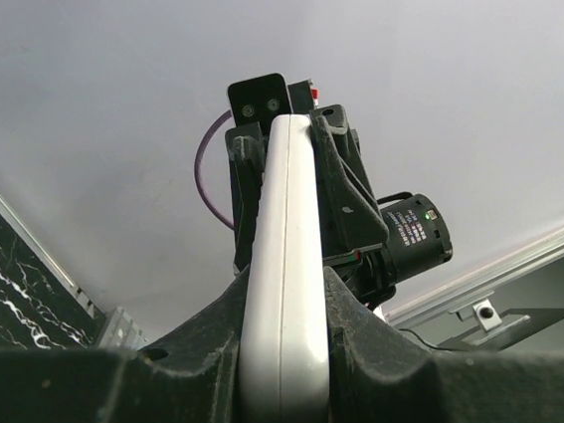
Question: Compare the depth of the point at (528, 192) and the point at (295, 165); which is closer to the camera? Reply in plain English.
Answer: The point at (295, 165), it seems.

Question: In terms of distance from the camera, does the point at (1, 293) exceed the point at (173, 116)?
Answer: No.

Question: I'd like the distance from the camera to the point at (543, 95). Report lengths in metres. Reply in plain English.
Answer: I'd estimate 0.728 m.

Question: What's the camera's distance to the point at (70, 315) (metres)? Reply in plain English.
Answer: The point at (70, 315) sits about 0.698 m away.

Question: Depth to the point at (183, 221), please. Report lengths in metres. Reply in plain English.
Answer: Somewhere near 0.766 m.

